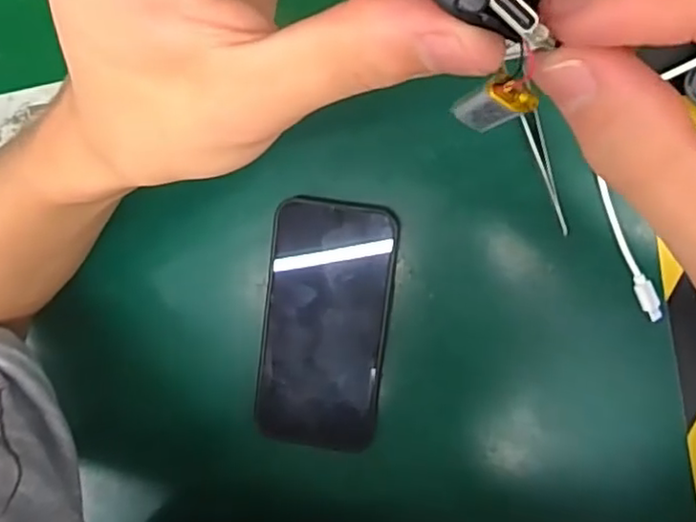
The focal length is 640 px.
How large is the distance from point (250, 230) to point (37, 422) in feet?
0.547

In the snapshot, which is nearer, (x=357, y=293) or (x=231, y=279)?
(x=357, y=293)

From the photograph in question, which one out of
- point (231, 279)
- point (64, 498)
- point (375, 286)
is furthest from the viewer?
point (231, 279)

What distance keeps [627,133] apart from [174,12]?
9.2 cm

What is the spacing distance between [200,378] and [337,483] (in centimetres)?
12.0

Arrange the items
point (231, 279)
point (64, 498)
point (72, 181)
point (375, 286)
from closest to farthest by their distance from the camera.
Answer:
point (72, 181)
point (64, 498)
point (375, 286)
point (231, 279)

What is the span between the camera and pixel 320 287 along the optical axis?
0.386 metres

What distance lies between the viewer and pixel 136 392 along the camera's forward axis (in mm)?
442

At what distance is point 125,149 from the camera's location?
16.9 cm

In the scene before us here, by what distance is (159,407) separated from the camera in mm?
445

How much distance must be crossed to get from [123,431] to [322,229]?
201mm

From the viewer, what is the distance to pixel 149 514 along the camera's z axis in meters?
0.433

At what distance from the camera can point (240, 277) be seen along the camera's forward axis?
0.437 meters

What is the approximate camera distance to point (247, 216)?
1.365 ft

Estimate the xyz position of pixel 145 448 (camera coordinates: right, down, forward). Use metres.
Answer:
(-0.139, 0.129, 0.441)

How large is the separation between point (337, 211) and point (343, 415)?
0.407ft

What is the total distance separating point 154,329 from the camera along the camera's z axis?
0.442m

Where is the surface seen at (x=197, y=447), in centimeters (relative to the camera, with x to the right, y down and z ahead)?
(-10.5, 13.0, 44.6)

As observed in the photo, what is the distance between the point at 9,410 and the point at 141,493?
0.475ft

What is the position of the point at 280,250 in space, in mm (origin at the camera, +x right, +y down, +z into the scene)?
(-41, -7, 388)

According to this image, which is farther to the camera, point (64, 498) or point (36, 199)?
point (64, 498)

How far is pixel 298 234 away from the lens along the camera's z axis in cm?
38.7

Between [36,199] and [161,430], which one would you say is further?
[161,430]
